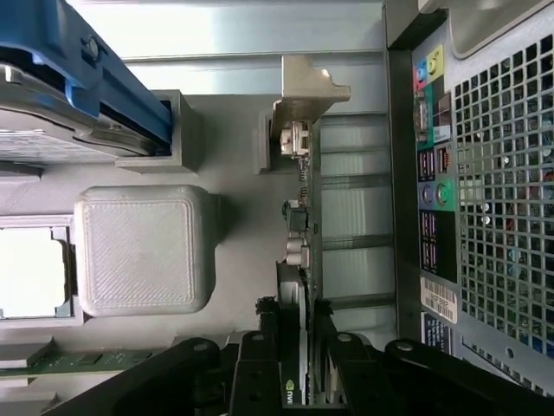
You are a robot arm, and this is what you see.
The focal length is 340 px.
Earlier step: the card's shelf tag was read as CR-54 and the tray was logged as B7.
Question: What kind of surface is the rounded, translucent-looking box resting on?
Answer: A plain grey surface

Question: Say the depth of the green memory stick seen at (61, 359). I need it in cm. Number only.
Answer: 20.2

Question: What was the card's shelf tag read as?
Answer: CR-54

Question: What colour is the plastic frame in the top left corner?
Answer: Blue

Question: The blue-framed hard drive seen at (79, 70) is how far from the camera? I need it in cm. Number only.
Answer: 8.0

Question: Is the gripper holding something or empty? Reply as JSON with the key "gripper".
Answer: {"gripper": "holding something"}

